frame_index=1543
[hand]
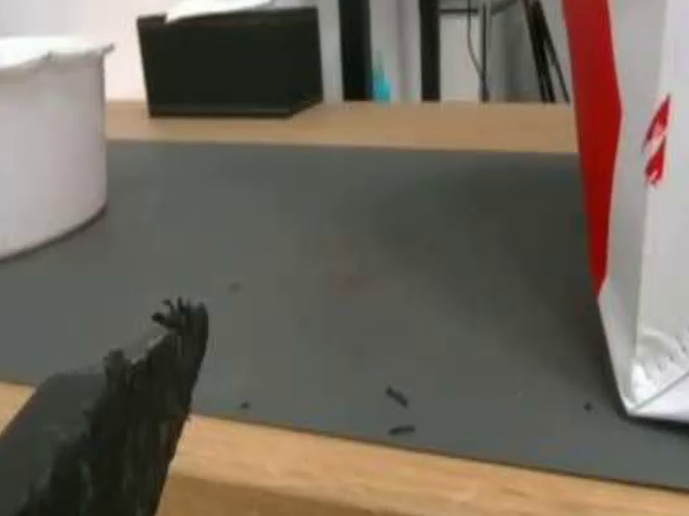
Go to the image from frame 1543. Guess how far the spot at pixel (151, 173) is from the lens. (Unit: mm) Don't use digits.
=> six hundred twenty millimetres
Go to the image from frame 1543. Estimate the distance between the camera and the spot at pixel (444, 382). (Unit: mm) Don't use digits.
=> two hundred seventy-four millimetres
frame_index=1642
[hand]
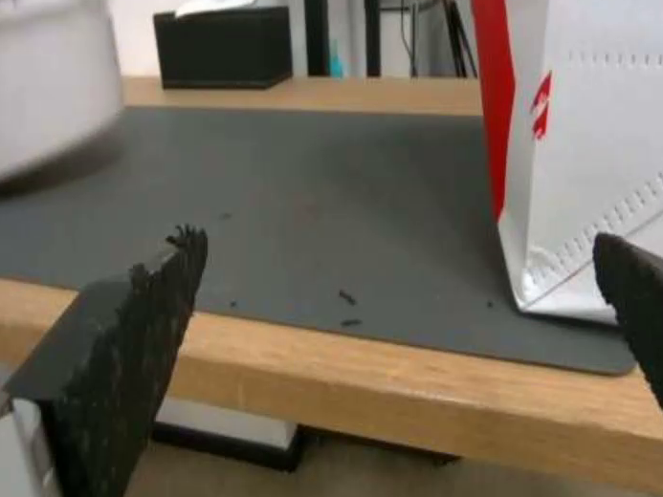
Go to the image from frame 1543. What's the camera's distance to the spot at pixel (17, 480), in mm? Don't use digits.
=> eighty-eight millimetres
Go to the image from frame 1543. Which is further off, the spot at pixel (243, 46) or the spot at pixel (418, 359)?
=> the spot at pixel (243, 46)
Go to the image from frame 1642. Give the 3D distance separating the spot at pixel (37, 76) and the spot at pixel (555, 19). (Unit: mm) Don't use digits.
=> three hundred eighty-eight millimetres
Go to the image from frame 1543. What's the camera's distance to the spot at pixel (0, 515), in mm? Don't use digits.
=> eighty-three millimetres
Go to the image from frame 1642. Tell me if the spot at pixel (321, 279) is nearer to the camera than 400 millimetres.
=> yes
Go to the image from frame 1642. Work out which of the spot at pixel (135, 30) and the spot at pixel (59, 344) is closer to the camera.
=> the spot at pixel (59, 344)
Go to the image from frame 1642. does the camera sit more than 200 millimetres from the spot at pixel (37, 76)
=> yes
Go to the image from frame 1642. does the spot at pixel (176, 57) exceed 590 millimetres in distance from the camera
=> yes
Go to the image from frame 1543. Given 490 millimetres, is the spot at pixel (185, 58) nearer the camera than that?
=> no
